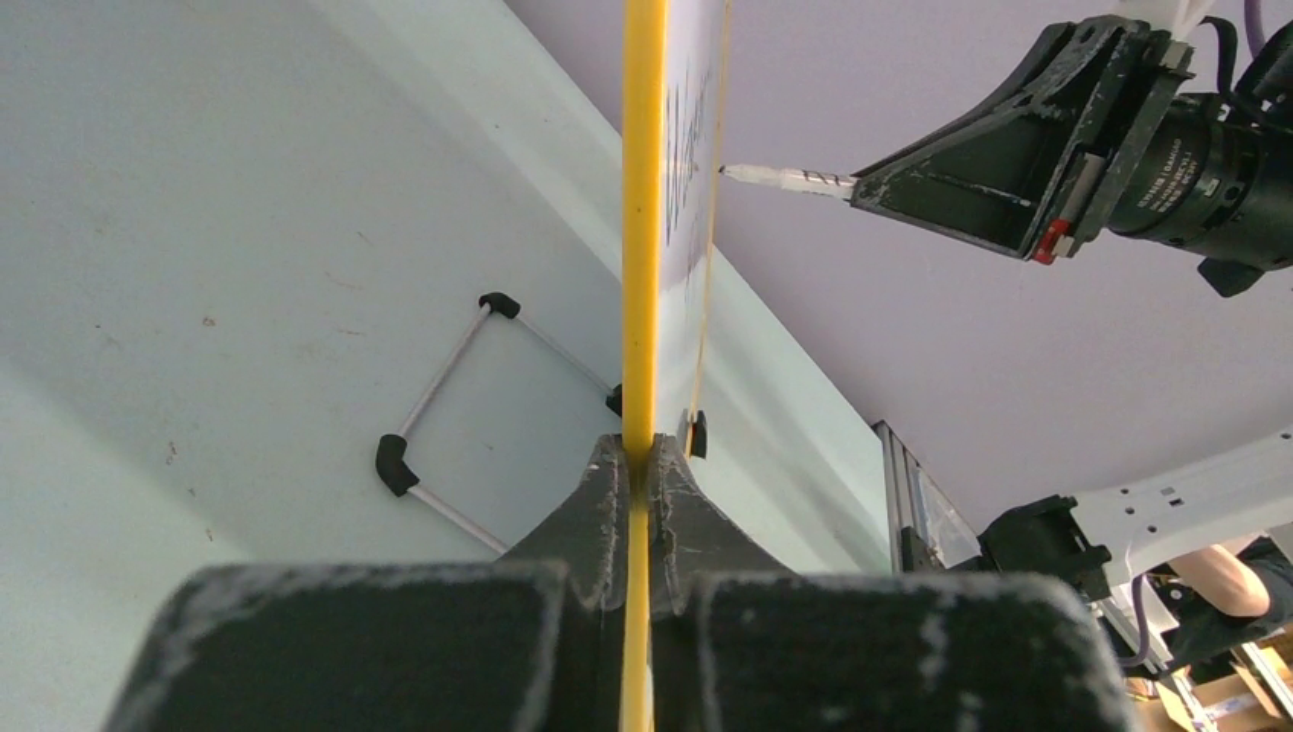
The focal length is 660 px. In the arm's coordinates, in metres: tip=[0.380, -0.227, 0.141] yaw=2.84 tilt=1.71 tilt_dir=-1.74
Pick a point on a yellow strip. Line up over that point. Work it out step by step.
Yellow strip: at (639, 403)
Going straight down, the gripper lands at: (356, 668)
Offset right in the image ≈ -0.019 m (measured in the arm's xy plane; from this camera angle, the point appears right of the landing spot)
Offset up in the image ≈ -0.014 m (measured in the arm's xy plane; from this camera angle, the point appears above the landing spot)
Image right, in the arm's axes = (cos(yaw), sin(yaw)) = (cos(2.84), sin(2.84)) = (-0.955, 0.297)
Image up, in the arm's axes = (-sin(yaw), cos(yaw)) = (-0.297, -0.955)
Move = offset right · image right + offset up · image up = -0.019 · (-0.955, 0.297) + (-0.014) · (-0.297, -0.955) = (0.022, 0.008) m
Goal = tip + move = (0.380, -0.227) + (0.022, 0.008) = (0.402, -0.219) m
Length of the move = √(0.022² + 0.008²) = 0.023 m
Lined up to begin with (within 0.02 m)? 0.023 ≥ 0.02, so no
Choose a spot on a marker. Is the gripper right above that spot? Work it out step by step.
Marker: at (824, 183)
Going straight down, the gripper lands at: (356, 668)
Offset right in the image ≈ 0.078 m
Offset up in the image ≈ 0.195 m
Image right, in the arm's axes = (cos(yaw), sin(yaw)) = (cos(2.84), sin(2.84)) = (-0.955, 0.297)
Image up, in the arm's axes = (-sin(yaw), cos(yaw)) = (-0.297, -0.955)
Move = offset right · image right + offset up · image up = 0.078 · (-0.955, 0.297) + 0.195 · (-0.297, -0.955) = (-0.132, -0.163) m
Goal = tip + move = (0.380, -0.227) + (-0.132, -0.163) = (0.248, -0.390) m
Length of the move = √((-0.132)² + (-0.163)²) = 0.210 m
Lined up (within 0.02 m)? 0.210 ≥ 0.02, so no
